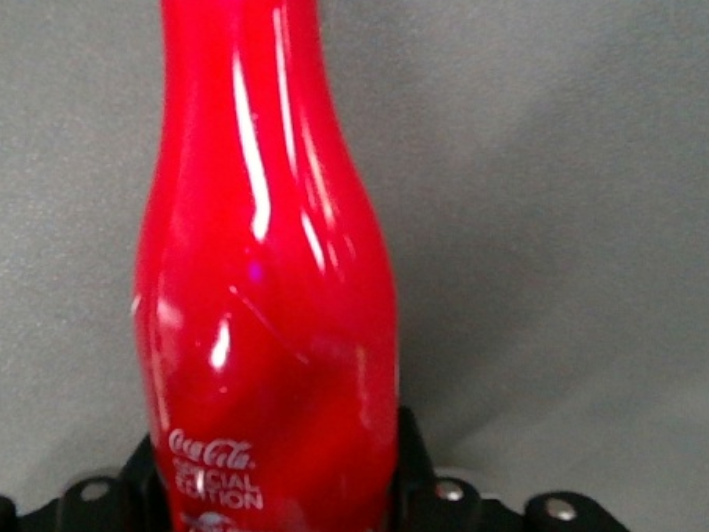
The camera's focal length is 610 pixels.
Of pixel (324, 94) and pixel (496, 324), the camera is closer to pixel (324, 94).
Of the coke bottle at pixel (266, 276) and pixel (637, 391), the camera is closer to the coke bottle at pixel (266, 276).
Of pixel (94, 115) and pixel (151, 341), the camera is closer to pixel (151, 341).
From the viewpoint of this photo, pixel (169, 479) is 112 mm away.
